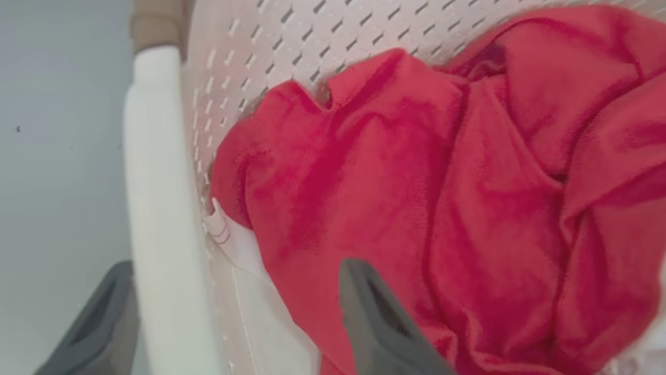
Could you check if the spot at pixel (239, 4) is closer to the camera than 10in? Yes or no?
Yes
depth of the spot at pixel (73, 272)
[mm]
That's 200mm.
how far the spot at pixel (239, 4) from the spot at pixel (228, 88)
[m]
They're about 0.041m apart.
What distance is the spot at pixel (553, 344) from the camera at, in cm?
It's about 19.9cm away.
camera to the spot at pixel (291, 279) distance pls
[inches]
8.3in or so.
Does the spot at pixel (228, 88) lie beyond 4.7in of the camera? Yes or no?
Yes
